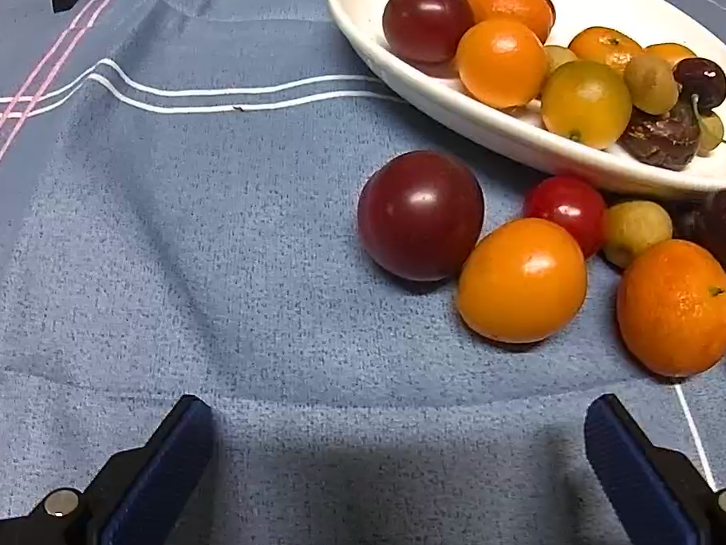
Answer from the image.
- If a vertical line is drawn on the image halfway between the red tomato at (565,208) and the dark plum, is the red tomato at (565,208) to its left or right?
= right
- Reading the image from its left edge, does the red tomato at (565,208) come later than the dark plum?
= yes
